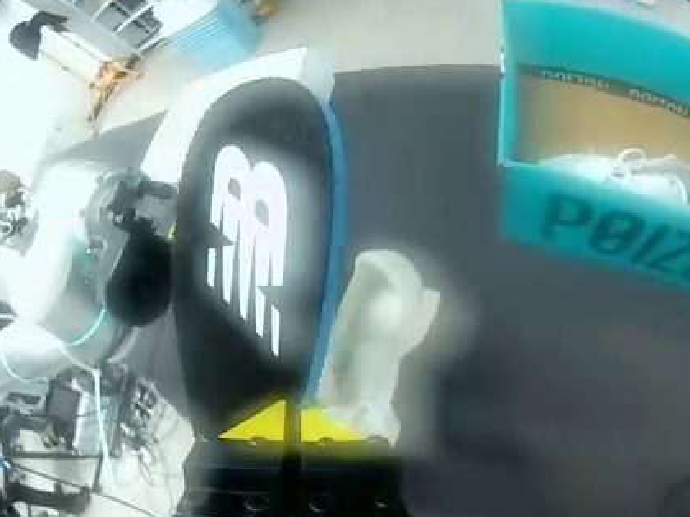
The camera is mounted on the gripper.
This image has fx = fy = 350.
(1) camera to point (427, 412) distance pls
Use meters.
Solution: 0.37
(2) Is point (460, 46) less than 2 m out from the lens? (yes/no)
Solution: yes
(3) What depth would a depth sensor at the camera report for point (119, 463) (meters)?
Solution: 1.51
